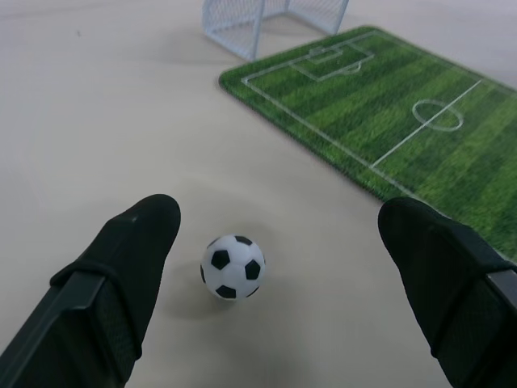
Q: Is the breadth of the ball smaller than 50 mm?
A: Yes.
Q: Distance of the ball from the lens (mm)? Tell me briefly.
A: Approximately 104 mm.
